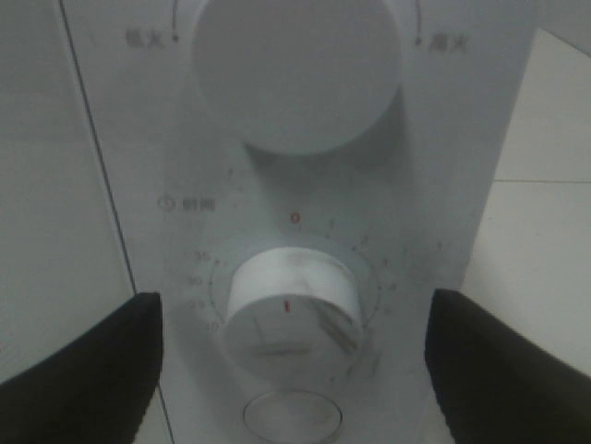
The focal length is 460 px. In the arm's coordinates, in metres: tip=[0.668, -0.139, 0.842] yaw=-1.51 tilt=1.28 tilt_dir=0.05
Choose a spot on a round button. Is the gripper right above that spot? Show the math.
Round button: at (291, 419)
Spot straight below the gripper: (295, 323)
Offset right in the picture ≈ 0.003 m
Offset up in the picture ≈ 0.009 m (as if seen from straight overhead; perspective puts the point's pixel below the landing spot)
Picture right, in the arm's axes = (cos(yaw), sin(yaw)) = (cos(-1.51), sin(-1.51)) = (0.061, -0.998)
Picture up, in the arm's axes = (-sin(yaw), cos(yaw)) = (0.998, 0.061)
Move = offset right * picture right + offset up * picture up = 0.003 * (0.061, -0.998) + 0.009 * (0.998, 0.061) = (0.009, -0.002) m
Goal = tip + move = (0.668, -0.139) + (0.009, -0.002) = (0.677, -0.141) m
Distance to move = sqrt(0.009^2 + (-0.002)^2) = 0.009 m
Lined up (within 0.02 m)? 0.009 < 0.02, so yes
